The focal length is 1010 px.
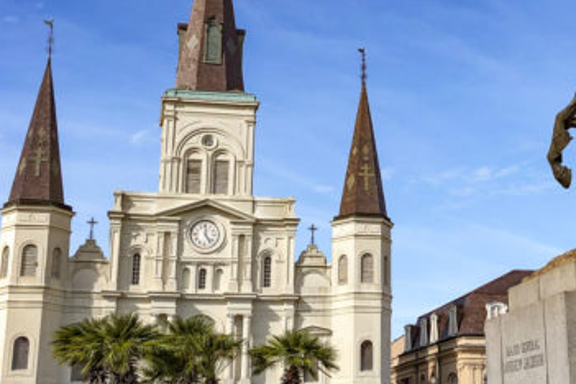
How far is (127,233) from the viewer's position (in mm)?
65827

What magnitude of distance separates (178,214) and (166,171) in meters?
4.15

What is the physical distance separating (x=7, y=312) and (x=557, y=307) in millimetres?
57692

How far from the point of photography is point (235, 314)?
6393cm

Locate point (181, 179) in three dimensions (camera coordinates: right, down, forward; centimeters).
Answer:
(-692, -84, 6822)

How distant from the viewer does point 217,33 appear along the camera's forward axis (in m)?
73.1

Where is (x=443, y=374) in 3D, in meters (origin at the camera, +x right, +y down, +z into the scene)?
(11.15, 13.12, 72.57)

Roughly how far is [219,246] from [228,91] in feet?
39.4

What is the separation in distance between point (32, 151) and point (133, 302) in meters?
11.4

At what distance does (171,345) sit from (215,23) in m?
38.3

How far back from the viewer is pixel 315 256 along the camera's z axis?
6668 cm

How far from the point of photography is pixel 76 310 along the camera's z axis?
211 ft

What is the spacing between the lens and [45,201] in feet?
211

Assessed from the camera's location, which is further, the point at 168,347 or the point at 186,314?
the point at 186,314

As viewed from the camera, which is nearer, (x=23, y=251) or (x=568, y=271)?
(x=568, y=271)

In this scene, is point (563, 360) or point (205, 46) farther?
point (205, 46)

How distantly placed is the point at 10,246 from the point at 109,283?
615 cm

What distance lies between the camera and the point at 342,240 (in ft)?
215

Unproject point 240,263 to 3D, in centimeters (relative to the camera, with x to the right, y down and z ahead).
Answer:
(-292, 447, 6508)

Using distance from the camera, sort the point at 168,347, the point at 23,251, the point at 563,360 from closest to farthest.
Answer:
the point at 563,360
the point at 168,347
the point at 23,251

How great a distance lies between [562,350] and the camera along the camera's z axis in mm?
7763

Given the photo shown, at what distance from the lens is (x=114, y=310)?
64.1m

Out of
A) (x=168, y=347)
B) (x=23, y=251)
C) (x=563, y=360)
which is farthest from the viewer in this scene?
(x=23, y=251)
